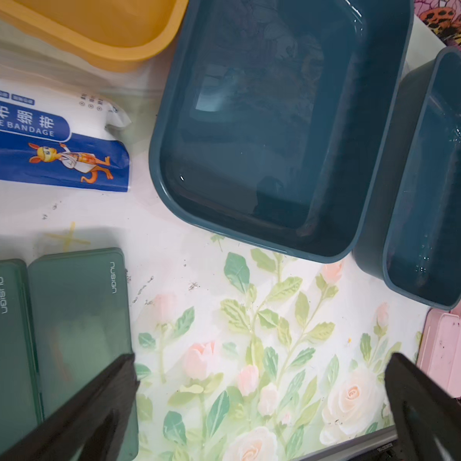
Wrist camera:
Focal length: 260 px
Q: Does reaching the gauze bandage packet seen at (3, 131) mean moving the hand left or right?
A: left
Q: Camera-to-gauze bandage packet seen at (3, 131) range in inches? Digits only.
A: 7.2
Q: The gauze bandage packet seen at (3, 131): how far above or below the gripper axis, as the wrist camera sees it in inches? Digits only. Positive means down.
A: -2.3
